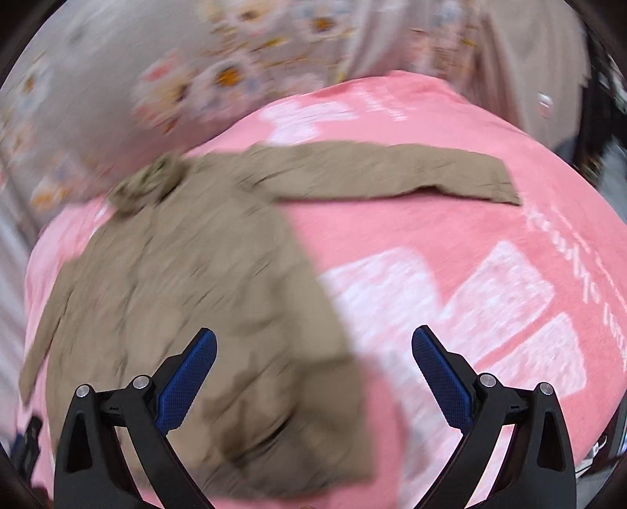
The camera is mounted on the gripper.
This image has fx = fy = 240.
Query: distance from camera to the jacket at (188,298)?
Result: 8.5 inches.
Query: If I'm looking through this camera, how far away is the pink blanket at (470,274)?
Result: 7.5 inches.
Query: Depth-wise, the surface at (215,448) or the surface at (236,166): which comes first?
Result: The surface at (215,448).
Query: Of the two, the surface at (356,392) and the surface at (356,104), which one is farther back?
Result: The surface at (356,104).
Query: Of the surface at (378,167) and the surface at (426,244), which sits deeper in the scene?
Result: The surface at (378,167).
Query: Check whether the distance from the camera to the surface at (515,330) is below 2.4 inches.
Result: No.
